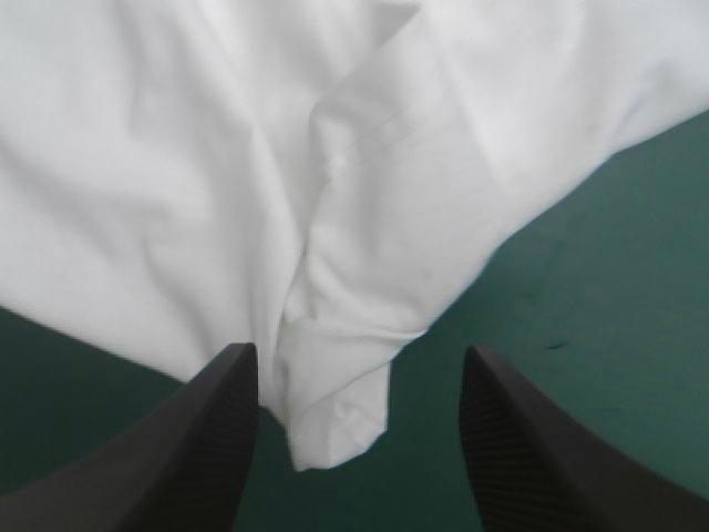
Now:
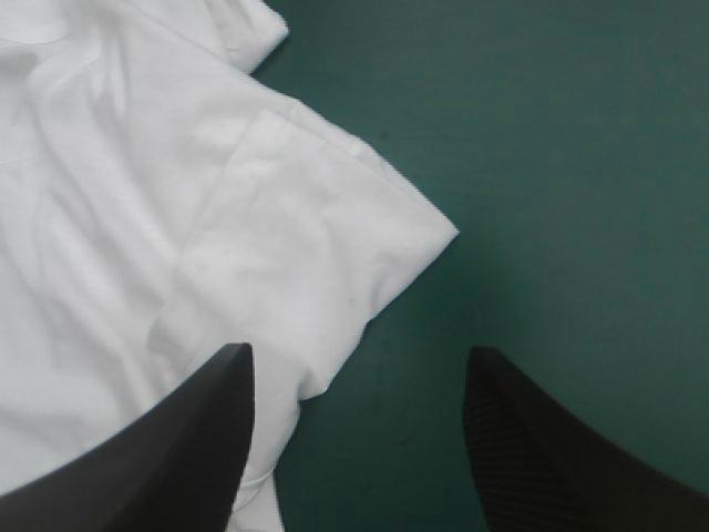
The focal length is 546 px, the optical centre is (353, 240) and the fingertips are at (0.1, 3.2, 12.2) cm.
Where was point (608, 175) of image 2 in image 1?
out of view
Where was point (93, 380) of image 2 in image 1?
[185, 160]
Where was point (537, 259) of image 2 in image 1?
out of view
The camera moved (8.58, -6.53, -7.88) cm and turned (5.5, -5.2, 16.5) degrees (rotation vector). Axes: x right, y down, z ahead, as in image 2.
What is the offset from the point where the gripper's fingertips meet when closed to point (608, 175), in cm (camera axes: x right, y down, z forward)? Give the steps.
In image 1: out of view, so can't triangulate
Depth ≈ 26.3 cm
Right of the camera = (x − centre x) × depth / focal length = (608 − 353) × 26.3 / 546 = 12.3 cm
Down from the camera = (y − centre y) × depth / focal length = (175 − 240) × 26.3 / 546 = -3.1 cm
Offset = (right, down, depth) − fingertips = (12.3, -3.1, 26.3) − (0.1, 3.2, 12.2) = (12.2, -6.3, 14.1) cm
Is that point where the fingertips would close? no
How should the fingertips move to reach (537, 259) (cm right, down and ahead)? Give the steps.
In image 1: out of view, so can't triangulate
Depth ≈ 26.8 cm
Right of the camera = (x − centre x) × depth / focal length = (537 − 353) × 26.8 / 546 = 9.0 cm
Down from the camera = (y − centre y) × depth / focal length = (259 − 240) × 26.8 / 546 = 0.9 cm
Offset = (right, down, depth) − fingertips = (9.0, 0.9, 26.8) − (0.1, 3.2, 12.2) = (8.9, -2.3, 14.6) cm
Is that point where the fingertips would close? no
